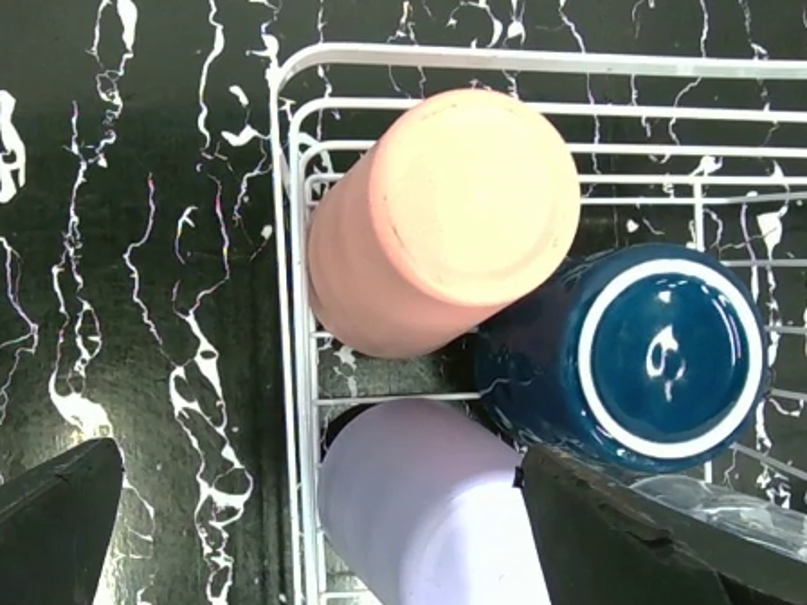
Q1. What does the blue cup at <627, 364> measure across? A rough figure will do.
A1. 8 cm, roughly.

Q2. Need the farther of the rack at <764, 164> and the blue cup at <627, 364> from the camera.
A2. The rack, it's more distant.

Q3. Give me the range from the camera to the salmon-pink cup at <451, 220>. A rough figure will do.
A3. Around 19 cm.

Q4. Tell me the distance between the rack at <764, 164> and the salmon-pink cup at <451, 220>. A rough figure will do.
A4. Somewhere around 28 cm.

